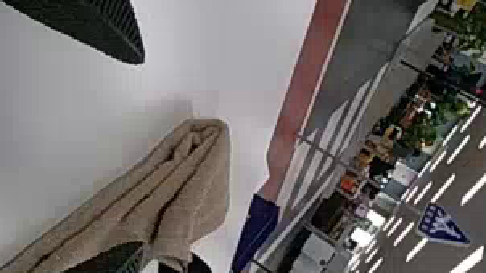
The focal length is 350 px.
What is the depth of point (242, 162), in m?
0.595
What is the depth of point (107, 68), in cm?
25.6
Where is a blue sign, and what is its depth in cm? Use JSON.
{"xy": [438, 228], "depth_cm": 328.0}
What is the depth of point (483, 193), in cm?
621.4
